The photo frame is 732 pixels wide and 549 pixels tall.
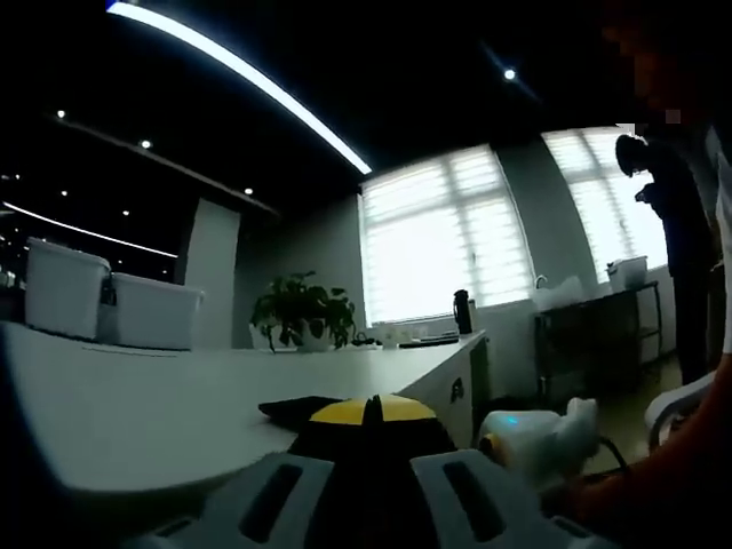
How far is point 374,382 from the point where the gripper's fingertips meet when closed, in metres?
0.104

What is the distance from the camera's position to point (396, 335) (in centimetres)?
88.3

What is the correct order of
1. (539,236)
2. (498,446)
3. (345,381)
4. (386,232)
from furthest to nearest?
1. (386,232)
2. (539,236)
3. (345,381)
4. (498,446)

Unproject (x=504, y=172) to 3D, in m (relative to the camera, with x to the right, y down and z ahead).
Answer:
(1.384, -1.138, 2.085)

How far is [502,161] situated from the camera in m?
2.110

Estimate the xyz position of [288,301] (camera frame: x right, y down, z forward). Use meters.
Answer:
(-0.323, 0.081, 0.880)

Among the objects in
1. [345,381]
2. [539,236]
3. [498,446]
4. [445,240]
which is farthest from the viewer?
[445,240]

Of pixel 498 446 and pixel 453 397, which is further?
pixel 453 397

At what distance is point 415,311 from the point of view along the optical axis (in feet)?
7.790

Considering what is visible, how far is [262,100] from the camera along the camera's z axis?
1.741 metres

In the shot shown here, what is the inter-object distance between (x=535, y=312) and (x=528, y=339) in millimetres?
232

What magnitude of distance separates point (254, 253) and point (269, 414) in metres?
4.260

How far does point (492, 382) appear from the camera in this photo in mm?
1793

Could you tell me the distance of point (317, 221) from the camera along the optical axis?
320.8cm

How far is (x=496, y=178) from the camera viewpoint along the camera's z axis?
2154 millimetres

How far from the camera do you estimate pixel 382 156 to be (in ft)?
9.396

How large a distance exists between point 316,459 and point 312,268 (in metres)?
3.106

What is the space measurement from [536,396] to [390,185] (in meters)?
2.769

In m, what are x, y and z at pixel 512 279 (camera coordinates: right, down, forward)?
(1.279, -0.005, 1.953)

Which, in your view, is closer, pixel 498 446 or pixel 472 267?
pixel 498 446

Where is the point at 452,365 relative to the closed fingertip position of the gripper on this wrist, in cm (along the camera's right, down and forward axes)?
(12.5, 8.2, 22.1)

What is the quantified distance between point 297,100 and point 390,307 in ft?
7.176

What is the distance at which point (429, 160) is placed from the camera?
2561mm

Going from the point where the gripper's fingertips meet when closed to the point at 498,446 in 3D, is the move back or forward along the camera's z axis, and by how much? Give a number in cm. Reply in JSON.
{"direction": "back", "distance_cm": 3.1}

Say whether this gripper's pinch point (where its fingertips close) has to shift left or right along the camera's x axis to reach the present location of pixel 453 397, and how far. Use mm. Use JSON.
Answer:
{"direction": "right", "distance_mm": 130}

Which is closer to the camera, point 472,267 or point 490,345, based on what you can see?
point 490,345

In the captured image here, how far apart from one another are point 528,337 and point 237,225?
3.796m
